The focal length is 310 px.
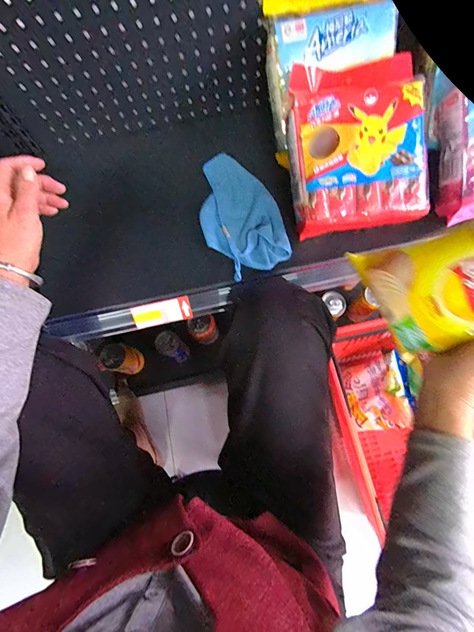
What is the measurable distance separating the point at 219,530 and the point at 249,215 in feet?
1.448

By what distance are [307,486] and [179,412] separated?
47.6 cm

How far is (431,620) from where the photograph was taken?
0.264m

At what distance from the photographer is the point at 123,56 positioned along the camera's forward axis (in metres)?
0.464

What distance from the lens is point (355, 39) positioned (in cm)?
44.4

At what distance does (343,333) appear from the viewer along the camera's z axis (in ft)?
2.066

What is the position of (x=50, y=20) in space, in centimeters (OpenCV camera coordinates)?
(-24.6, -39.0, 40.6)

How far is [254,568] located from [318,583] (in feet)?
0.381

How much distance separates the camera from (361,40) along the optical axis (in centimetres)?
44.5

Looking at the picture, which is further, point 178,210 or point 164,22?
point 178,210

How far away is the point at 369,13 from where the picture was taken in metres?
0.433

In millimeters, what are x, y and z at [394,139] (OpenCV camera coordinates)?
(222, -248, 432)

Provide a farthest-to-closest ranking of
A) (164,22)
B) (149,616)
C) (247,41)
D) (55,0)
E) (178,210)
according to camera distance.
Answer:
(178,210) → (247,41) → (164,22) → (55,0) → (149,616)

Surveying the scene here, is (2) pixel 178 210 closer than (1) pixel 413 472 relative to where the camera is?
No

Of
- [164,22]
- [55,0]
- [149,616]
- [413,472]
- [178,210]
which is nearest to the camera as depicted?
[149,616]

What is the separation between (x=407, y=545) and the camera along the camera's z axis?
325 mm

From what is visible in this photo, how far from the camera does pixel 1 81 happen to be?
0.469 m

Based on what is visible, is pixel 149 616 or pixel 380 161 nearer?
pixel 149 616

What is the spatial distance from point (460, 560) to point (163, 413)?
2.248 feet

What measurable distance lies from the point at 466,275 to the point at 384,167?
0.213m

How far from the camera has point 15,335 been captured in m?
0.367

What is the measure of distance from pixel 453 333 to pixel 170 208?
596mm

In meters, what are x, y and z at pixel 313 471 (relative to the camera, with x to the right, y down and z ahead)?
(0.109, 0.222, 0.439)
